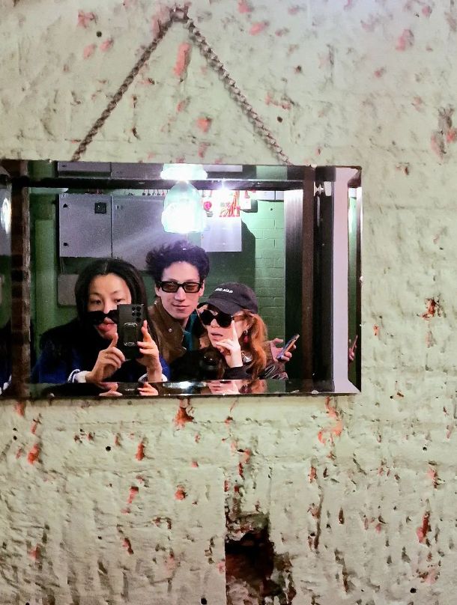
the metal hanging chain camera range (centimetres) ... 98.1
object width the metal hanging chain (centimetres) ... 28.3
